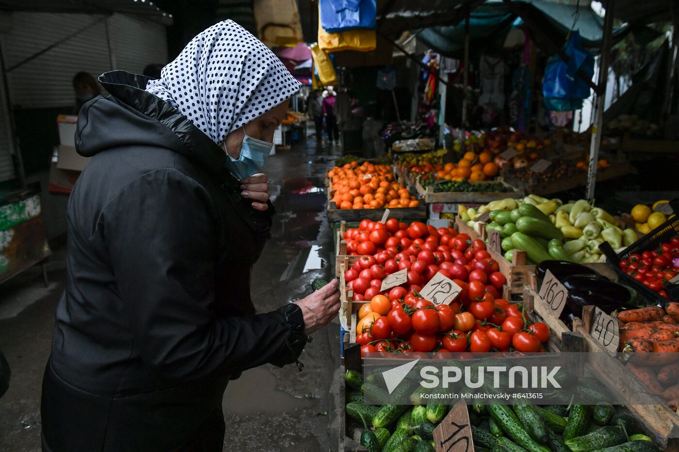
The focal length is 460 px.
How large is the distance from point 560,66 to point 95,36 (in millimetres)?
7598

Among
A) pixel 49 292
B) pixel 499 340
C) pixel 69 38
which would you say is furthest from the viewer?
pixel 69 38

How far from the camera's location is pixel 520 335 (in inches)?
95.9

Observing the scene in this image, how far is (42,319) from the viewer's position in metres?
4.80

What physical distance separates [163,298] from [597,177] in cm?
653

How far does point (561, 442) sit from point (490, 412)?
0.28 meters

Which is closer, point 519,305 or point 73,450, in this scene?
point 73,450

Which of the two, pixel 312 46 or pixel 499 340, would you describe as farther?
pixel 312 46

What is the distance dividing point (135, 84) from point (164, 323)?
2.86 feet

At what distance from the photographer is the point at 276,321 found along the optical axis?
137cm

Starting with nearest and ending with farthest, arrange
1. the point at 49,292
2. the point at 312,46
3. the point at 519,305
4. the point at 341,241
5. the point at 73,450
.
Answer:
the point at 73,450
the point at 519,305
the point at 341,241
the point at 49,292
the point at 312,46

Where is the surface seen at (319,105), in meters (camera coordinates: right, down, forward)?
(-0.88, -5.25, 19.92)

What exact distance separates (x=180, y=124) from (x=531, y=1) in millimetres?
9281

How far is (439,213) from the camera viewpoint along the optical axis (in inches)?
219

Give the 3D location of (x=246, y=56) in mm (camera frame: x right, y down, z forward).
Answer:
(-266, -484, 1306)

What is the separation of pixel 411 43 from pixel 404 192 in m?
8.63

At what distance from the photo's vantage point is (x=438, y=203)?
550 centimetres

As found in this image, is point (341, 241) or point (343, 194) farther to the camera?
point (343, 194)

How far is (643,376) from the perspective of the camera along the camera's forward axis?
2.06 meters

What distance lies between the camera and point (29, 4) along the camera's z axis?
5.37m

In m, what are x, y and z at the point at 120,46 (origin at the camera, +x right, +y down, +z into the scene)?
(-4.28, -3.52, 8.92)

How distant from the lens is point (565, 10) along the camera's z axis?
866cm

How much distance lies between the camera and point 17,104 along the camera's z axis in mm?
6418
